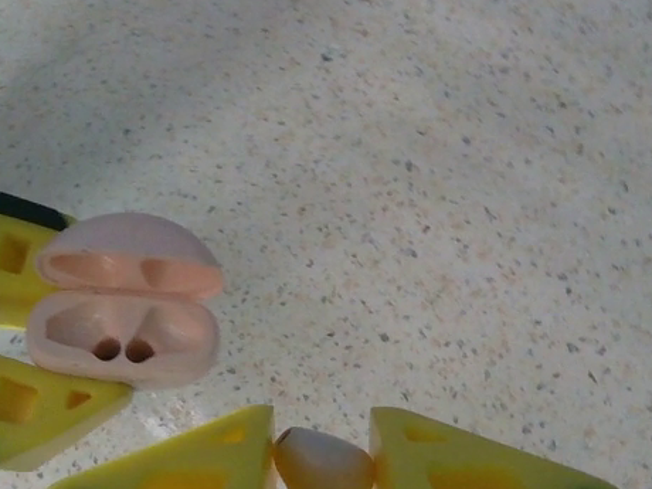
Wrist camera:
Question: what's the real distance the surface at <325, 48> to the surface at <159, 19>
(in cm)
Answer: 10.6 centimetres

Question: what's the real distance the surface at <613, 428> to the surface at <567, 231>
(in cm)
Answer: 7.3 centimetres

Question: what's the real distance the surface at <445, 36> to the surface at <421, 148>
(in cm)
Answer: 5.5 centimetres

